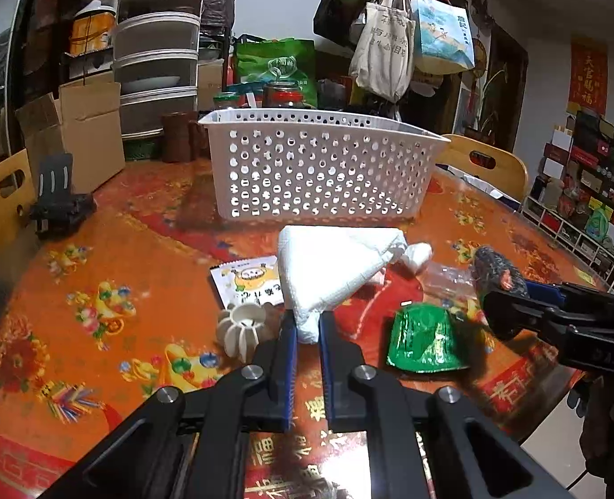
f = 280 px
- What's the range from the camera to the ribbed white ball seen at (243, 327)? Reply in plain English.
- The depth is 15.0 cm.
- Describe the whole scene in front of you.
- My gripper is over a table with a shiny orange-red cover patterned with flowers and golden writing, and a folded white cloth or tissue is at the tips of my jaws. Around it lie a white printed sachet, a pale ribbed object and a shiny green packet, with a white perforated plastic basket behind them. Another dark gripper holding a dark object reaches in from the right, and the background has a cardboard box, stacked containers, hanging bags and wooden chairs.
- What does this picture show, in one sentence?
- It shows my black gripper with a folded white cloth or tissue at its tips, above a patterned orange-red table with small packets and a white plastic basket on it, while a second gripper reaches in from the right.
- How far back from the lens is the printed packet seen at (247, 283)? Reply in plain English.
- I'd say 21.7 cm.
